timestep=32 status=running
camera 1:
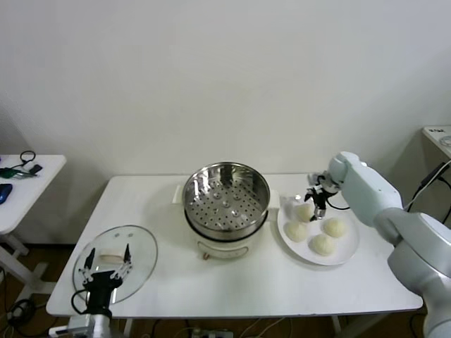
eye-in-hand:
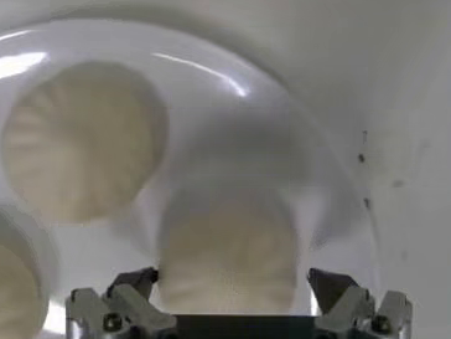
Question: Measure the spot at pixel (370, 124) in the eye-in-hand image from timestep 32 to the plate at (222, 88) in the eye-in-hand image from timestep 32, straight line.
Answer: around 10.6 cm

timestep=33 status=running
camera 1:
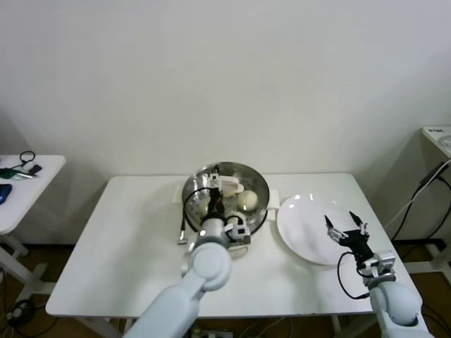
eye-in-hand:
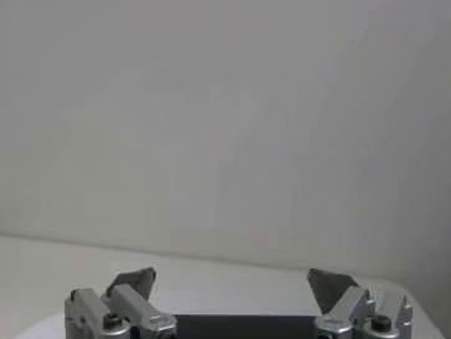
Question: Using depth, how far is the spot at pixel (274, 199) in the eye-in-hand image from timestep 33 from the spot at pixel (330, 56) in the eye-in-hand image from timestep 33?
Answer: around 20.0 cm

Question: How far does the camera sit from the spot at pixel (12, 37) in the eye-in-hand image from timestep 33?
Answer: around 55.5 cm

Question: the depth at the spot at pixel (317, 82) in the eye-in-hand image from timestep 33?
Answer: around 53.0 cm

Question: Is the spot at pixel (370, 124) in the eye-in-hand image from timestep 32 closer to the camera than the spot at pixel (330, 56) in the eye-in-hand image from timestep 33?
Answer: yes

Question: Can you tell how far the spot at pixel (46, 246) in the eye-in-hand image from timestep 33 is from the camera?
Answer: around 58.5 cm

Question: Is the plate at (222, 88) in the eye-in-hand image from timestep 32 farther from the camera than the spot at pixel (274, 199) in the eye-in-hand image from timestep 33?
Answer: no

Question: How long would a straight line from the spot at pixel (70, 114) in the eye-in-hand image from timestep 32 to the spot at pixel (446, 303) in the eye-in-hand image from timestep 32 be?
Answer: around 26.9 cm

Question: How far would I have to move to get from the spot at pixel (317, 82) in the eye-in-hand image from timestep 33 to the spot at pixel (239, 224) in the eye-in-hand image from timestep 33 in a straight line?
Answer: around 21.9 cm

